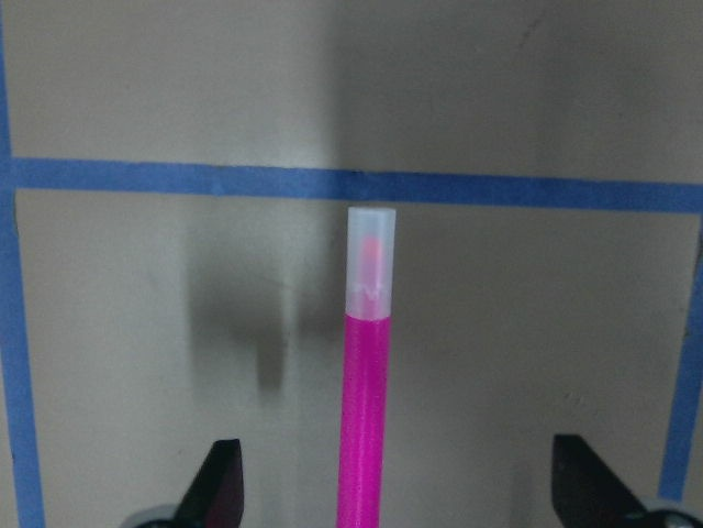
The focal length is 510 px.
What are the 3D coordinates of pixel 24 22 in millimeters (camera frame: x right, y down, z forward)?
(-108, -78, 164)

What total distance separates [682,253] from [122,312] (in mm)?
197

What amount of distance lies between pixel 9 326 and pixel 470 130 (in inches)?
6.85

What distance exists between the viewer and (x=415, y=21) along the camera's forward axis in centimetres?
16.0

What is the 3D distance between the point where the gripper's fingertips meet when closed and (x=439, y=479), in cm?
4.1

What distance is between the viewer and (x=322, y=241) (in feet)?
0.575

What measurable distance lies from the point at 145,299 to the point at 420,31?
0.423 ft

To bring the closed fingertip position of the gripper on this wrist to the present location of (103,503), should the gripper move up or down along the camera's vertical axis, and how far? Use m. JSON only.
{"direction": "down", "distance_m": 0.033}

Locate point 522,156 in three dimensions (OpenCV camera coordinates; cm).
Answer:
(5.5, -3.5, 16.9)

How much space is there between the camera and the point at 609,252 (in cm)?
17.5

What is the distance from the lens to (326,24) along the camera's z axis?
0.162m

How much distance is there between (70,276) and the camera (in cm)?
17.6

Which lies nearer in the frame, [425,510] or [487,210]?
[487,210]

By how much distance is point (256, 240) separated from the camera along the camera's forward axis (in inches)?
6.91

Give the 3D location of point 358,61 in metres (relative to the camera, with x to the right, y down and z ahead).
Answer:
(0.001, -0.065, 0.163)

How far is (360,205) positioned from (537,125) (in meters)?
0.064

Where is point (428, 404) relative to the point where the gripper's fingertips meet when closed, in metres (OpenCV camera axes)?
(0.014, -0.007, 0.024)

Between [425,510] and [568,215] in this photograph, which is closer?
[568,215]

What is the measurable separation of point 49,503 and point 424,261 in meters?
0.168

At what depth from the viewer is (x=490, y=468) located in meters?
0.189

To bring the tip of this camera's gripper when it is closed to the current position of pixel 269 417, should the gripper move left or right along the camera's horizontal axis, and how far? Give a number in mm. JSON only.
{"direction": "left", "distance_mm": 44}

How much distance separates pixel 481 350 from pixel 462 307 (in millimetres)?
18

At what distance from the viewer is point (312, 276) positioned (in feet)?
0.583

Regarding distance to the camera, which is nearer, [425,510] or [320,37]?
[320,37]

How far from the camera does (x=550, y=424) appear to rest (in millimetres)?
188
